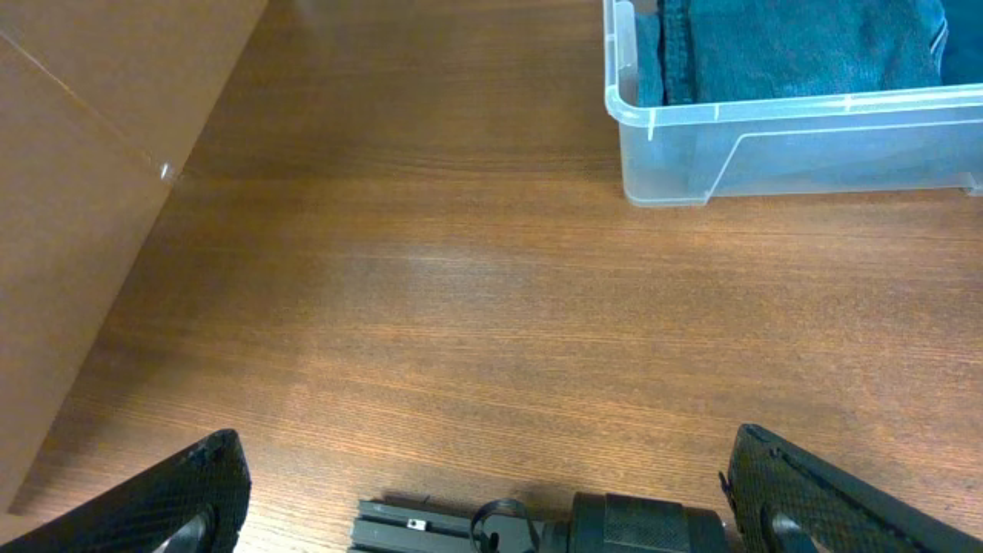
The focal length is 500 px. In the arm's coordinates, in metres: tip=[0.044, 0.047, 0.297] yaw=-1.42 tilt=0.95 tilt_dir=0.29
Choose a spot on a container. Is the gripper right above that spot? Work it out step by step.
Container: pixel (871, 140)
Going straight down, the gripper lands at: (570, 515)
Gap right in the picture ≈ 0.234 m
Gap up in the picture ≈ 0.240 m
Picture right, in the arm's axes = (cos(yaw), sin(yaw)) = (cos(-1.42), sin(-1.42)) = (0.150, -0.989)
Picture up, in the arm's axes = (-sin(yaw), cos(yaw)) = (0.989, 0.150)
Move = gap right · picture right + gap up · picture up = 0.234 · (0.150, -0.989) + 0.240 · (0.989, 0.150) = (0.272, -0.195) m
Goal = tip + move = (0.044, 0.047) + (0.272, -0.195) = (0.316, -0.148) m
Distance to move = √(0.272² + (-0.195)²) = 0.335 m
Lined up (within 0.02 m)? 0.335 ≥ 0.02, so no
